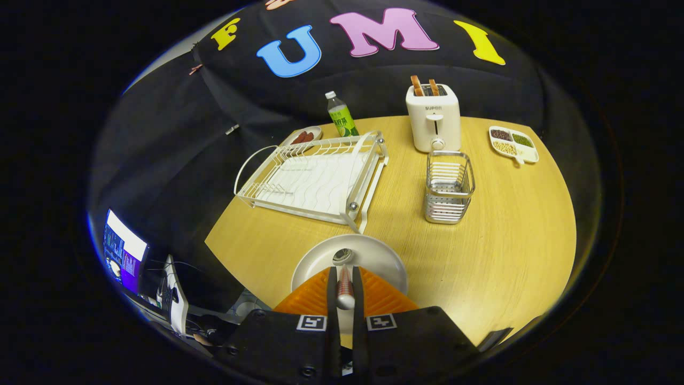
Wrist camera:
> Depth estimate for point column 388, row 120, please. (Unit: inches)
around 23.4 in
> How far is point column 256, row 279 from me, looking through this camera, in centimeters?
around 33.3 cm
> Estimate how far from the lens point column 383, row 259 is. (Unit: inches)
around 10.1 in
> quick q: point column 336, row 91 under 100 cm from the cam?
yes
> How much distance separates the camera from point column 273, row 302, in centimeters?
around 27.9 cm
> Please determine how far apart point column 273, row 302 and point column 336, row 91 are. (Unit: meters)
around 0.873 m
